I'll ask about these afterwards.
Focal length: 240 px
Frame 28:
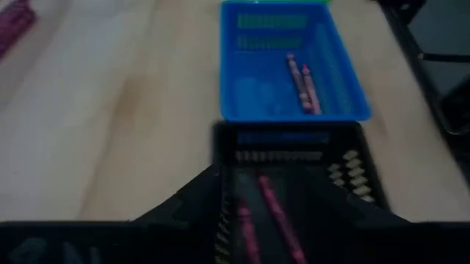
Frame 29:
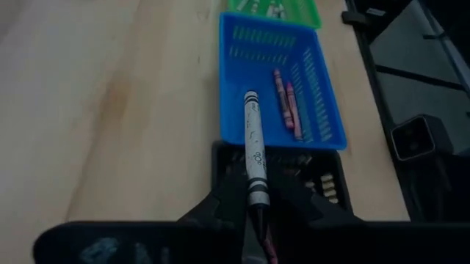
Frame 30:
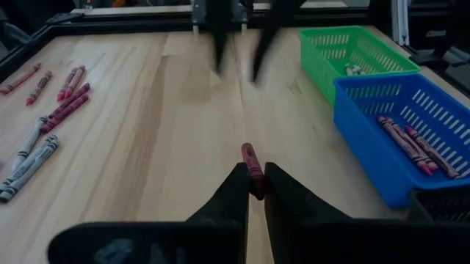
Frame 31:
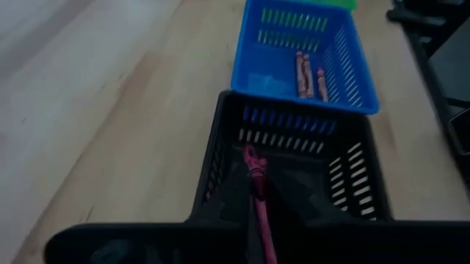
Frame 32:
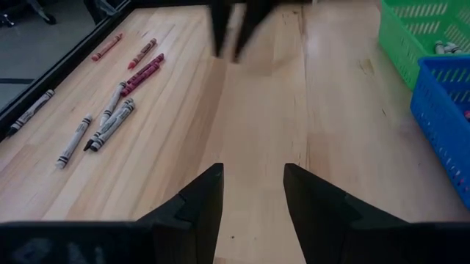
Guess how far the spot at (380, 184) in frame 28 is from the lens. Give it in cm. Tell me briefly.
Depth: 15.3 centimetres.
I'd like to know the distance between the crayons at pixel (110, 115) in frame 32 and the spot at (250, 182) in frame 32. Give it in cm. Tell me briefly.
~20.9 centimetres
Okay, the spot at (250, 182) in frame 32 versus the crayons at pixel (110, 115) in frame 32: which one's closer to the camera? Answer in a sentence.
The spot at (250, 182) in frame 32 is nearer the lens.
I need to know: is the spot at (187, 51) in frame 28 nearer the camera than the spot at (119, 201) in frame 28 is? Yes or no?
No.
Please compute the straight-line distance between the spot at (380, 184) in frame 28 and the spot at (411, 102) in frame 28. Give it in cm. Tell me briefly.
roughly 16.2 centimetres
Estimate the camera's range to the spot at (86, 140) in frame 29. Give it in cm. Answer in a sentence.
I'd estimate 21.5 centimetres.
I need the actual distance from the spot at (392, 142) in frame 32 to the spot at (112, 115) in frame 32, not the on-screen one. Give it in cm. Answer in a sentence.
It's about 32.9 centimetres.
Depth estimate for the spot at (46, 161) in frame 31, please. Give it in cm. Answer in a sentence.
The spot at (46, 161) in frame 31 sits about 18.9 centimetres away.
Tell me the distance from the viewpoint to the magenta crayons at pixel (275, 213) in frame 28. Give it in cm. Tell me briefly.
18.9 centimetres or so.
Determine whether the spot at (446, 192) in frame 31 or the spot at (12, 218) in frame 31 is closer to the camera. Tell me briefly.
The spot at (12, 218) in frame 31.
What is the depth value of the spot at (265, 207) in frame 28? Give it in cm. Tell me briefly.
About 19.5 centimetres.
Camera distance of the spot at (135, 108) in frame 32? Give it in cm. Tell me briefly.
Looks like 32.1 centimetres.
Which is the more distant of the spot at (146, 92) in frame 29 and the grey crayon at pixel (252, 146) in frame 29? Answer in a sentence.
It would be the spot at (146, 92) in frame 29.
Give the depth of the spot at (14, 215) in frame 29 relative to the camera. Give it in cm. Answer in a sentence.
Its depth is about 17.9 centimetres.
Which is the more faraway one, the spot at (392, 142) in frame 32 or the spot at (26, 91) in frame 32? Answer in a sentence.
The spot at (26, 91) in frame 32 sits farther back.
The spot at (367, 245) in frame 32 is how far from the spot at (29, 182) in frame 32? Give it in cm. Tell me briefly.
Around 33.0 centimetres.
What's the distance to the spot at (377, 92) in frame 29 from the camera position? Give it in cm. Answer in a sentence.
The spot at (377, 92) in frame 29 sits about 33.6 centimetres away.
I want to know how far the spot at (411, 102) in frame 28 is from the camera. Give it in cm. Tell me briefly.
About 26.1 centimetres.
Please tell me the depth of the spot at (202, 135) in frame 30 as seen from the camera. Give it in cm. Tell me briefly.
About 29.5 centimetres.
